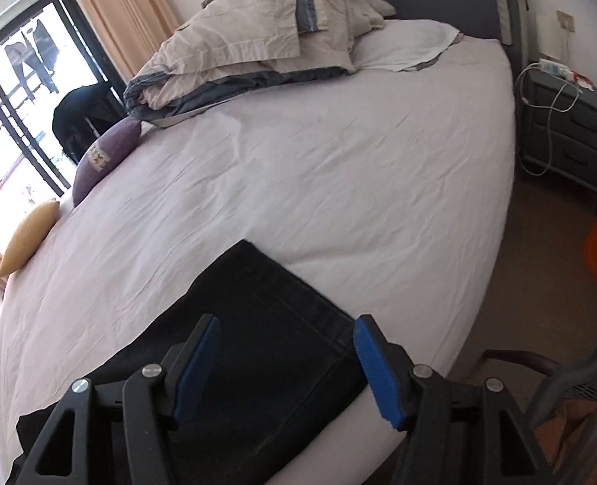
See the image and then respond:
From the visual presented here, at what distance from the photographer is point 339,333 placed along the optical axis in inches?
7.84

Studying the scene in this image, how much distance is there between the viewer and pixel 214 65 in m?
0.668

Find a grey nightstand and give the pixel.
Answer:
[571, 140]

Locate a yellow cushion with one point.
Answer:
(30, 236)

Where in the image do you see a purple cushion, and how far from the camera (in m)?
[106,158], 0.780 m

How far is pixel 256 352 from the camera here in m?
0.207

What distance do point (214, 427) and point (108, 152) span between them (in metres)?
1.025

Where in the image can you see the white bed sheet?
(329, 175)

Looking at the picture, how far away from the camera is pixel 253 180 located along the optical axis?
397 millimetres

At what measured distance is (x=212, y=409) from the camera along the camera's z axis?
181 mm

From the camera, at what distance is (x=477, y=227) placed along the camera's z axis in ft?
0.791

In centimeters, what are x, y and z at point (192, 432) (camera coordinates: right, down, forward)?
(-8.7, 15.9, 16.9)

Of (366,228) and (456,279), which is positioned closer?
(456,279)

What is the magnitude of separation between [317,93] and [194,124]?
415 millimetres

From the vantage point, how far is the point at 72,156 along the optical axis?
144.5 cm

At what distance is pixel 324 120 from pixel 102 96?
219.3cm

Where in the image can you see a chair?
[547, 370]

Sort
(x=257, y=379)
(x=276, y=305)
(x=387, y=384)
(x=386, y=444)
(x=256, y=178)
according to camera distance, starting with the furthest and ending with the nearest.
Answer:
(x=256, y=178), (x=276, y=305), (x=257, y=379), (x=386, y=444), (x=387, y=384)

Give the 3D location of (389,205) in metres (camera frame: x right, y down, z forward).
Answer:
(0.101, -0.041, 0.283)

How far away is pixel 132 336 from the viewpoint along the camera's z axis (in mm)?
265

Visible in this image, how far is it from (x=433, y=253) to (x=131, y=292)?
0.380 meters

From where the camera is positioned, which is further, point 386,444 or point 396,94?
point 396,94
